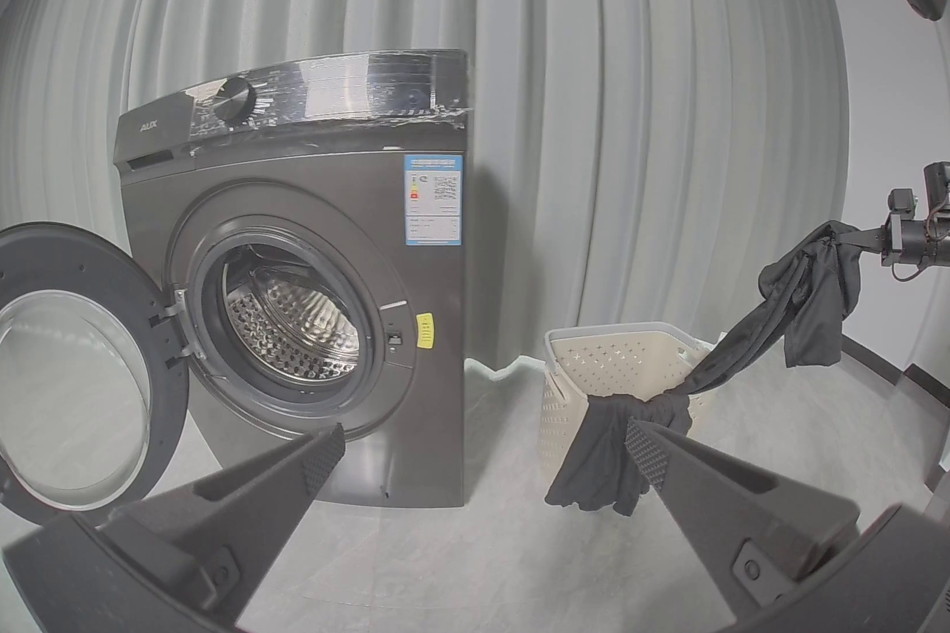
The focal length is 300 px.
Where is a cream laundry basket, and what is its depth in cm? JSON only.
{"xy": [620, 359], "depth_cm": 73.9}
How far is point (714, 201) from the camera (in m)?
0.951
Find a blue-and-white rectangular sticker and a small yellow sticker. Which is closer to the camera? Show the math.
Blue-and-white rectangular sticker: at (435, 176), depth ≈ 34.5 cm
Small yellow sticker: at (423, 319), depth ≈ 40.4 cm
Depths: 34.5 < 40.4
Answer: blue-and-white rectangular sticker
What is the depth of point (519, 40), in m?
0.719
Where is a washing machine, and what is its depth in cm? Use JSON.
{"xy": [288, 294], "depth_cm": 66.1}
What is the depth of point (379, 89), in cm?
30.2
